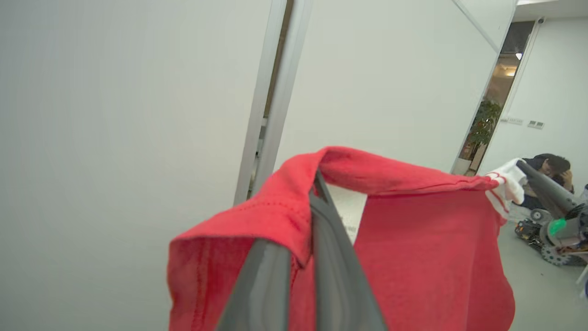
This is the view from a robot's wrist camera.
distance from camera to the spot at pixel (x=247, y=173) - 50cm.
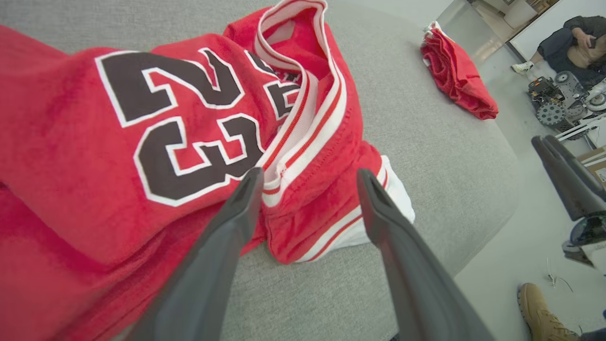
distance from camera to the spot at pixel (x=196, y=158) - 12cm.
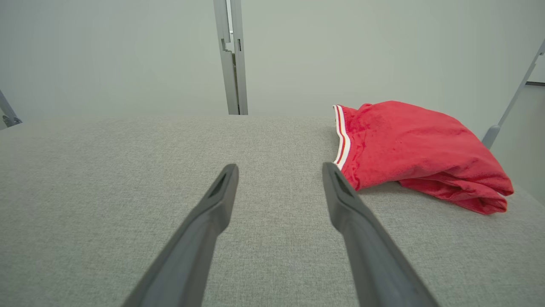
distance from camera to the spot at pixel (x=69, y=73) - 77cm.
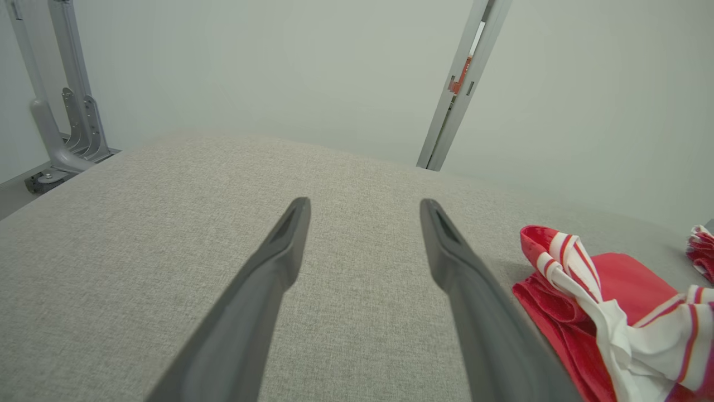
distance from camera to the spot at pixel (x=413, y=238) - 30cm.
